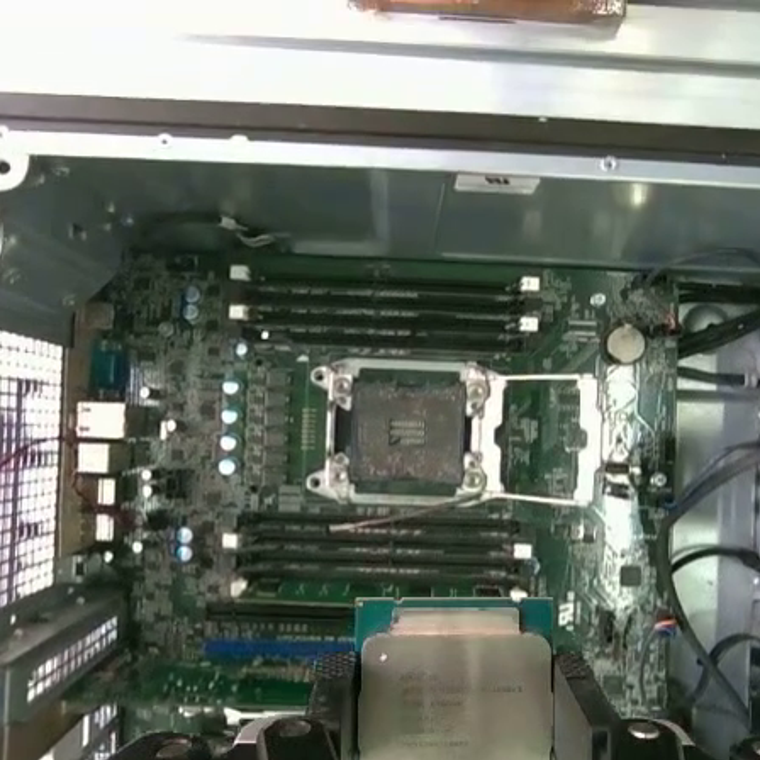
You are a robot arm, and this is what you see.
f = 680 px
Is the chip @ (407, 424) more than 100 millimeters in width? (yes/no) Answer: No
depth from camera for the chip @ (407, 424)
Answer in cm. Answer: That's 35.3 centimeters.
